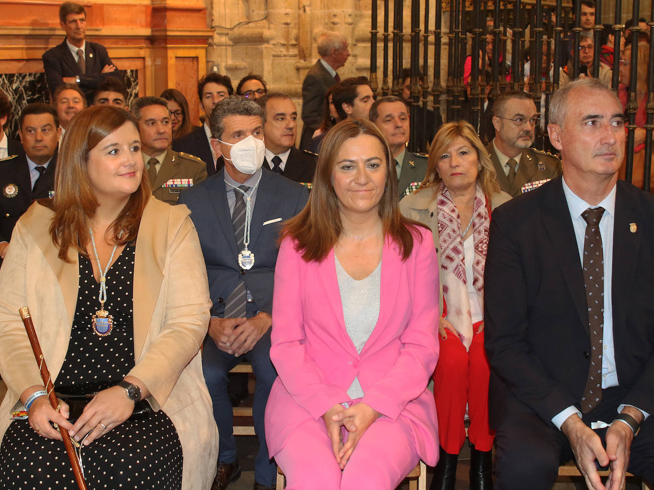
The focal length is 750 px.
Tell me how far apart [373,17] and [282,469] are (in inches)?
132

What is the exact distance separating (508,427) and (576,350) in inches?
14.0

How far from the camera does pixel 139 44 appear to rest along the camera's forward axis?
8212 mm

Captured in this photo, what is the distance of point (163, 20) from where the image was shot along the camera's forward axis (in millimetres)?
8173

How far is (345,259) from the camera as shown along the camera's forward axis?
2.90 m

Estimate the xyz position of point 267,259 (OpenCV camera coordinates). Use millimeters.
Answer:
(-273, 65, 3481)

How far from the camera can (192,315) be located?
9.29 feet

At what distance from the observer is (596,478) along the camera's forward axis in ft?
7.72

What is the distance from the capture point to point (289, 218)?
140 inches

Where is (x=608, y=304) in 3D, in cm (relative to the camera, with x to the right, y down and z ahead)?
(98, 20, 261)

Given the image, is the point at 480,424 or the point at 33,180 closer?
the point at 480,424

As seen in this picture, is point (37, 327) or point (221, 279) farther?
point (221, 279)

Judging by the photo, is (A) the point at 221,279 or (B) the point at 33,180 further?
(B) the point at 33,180

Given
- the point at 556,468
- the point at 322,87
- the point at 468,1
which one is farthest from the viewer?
the point at 468,1

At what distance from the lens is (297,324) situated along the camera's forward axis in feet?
9.27

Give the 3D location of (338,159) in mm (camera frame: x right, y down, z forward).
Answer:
(44, -331, 2914)

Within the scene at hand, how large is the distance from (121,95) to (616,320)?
4150mm

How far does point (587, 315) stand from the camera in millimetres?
2593

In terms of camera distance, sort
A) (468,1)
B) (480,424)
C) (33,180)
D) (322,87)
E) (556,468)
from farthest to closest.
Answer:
(468,1) > (322,87) > (33,180) > (480,424) > (556,468)

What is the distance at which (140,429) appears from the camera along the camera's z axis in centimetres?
254

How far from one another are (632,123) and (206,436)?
247cm

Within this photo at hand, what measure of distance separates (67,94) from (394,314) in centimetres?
342

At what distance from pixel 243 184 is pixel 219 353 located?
2.73 feet
